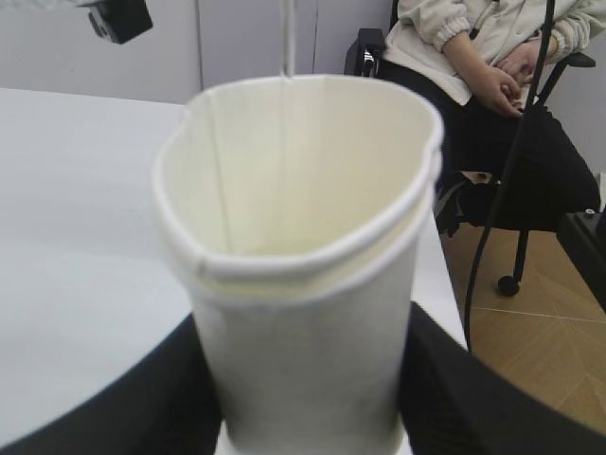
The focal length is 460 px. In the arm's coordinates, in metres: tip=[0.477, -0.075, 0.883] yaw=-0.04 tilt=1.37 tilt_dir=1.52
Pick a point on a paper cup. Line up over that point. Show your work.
Paper cup: at (303, 285)
Going straight down, the gripper lands: below the picture
Offset right in the picture ≈ -0.005 m
Offset up in the picture ≈ -0.029 m (measured parallel to the ground, though from here the point appears above the landing spot)
Picture right, in the arm's axes = (cos(yaw), sin(yaw)) = (cos(-0.04), sin(-0.04)) = (0.999, -0.040)
Picture up, in the arm's axes = (-sin(yaw), cos(yaw)) = (0.040, 0.999)
Move = offset right × picture right + offset up × picture up = -0.005 × (0.999, -0.040) + (-0.029) × (0.040, 0.999) = (-0.006, -0.029) m
Goal = tip + move = (0.477, -0.075) + (-0.006, -0.029) = (0.471, -0.104) m
Distance to move = √((-0.006)² + (-0.029)²) = 0.030 m
Lined up to begin with (within 0.02 m)? 0.030 ≥ 0.02, so no
